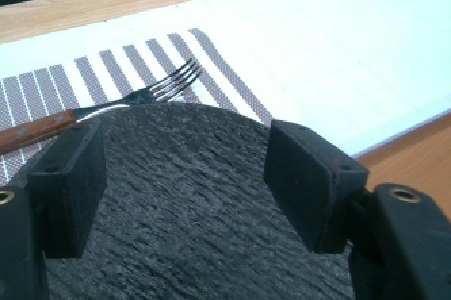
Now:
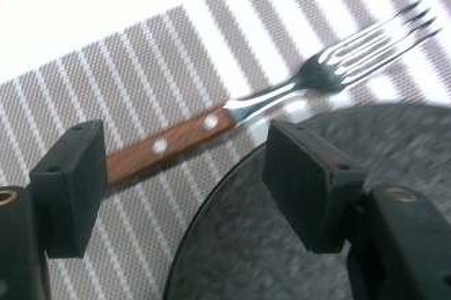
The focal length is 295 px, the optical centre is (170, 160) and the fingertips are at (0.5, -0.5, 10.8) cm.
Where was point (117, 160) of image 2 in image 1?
out of view
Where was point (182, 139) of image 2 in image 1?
[37, 127]
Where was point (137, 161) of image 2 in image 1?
[1, 140]
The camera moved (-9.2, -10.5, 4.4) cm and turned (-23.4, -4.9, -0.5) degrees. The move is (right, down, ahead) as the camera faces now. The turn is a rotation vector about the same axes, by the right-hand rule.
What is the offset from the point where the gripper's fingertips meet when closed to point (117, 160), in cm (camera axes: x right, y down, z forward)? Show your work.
Match in image 1: out of view, so can't triangulate
Estimated depth ≈ 17.0 cm
Right of the camera = (x - centre x) × depth / focal length = (117 - 170) × 17.0 / 295 = -3.1 cm
Down from the camera = (y - centre y) × depth / focal length = (160 - 160) × 17.0 / 295 = 0.0 cm
From the fingertips = (right, down, depth) - fingertips = (-3.1, 0.0, 17.0) - (0.5, -0.5, 10.8) = (-3.6, 0.5, 6.2) cm
Is that point where the fingertips would close? no
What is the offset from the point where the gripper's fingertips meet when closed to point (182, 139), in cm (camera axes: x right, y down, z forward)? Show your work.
Match in image 1: (37, 127)
Lens distortion: small
Corrected for the turn = (37, 127) rotated by (23.4, 4.9, 0.5) degrees = (51, -6)
Disparity in y = -6 - 139 = -145 px
Pixels from centre = -6 - 160 = -166 px
Depth = (focal length × move down - pixels from centre × move ahead) / disparity = (295 × (-10.5) - (-166) × 4.4) / (-145) = (-3097.5 - (-730.4)) / (-145) = -2367.1 / (-145) = 16.3 cm
Right of the camera = (x - centre x) × depth / focal length = (182 - 170) × 16.3 / 295 = 0.7 cm
Down from the camera = (y - centre y) × depth / focal length = (139 - 160) × 16.3 / 295 = -1.2 cm
From the fingertips = (right, down, depth) - fingertips = (0.7, -1.2, 16.3) - (0.5, -0.5, 10.8) = (0.2, -0.7, 5.5) cm
Is that point where the fingertips would close? no
